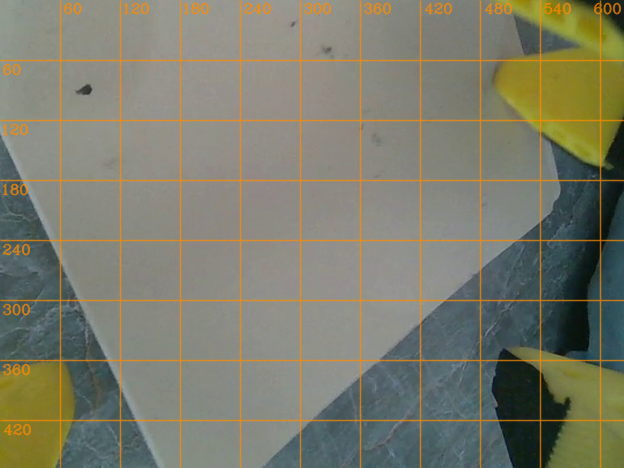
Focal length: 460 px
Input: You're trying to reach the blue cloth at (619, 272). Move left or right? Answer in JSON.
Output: {"answer": "right"}
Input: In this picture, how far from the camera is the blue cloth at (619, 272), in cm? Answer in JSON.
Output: {"answer_cm": 23.8}
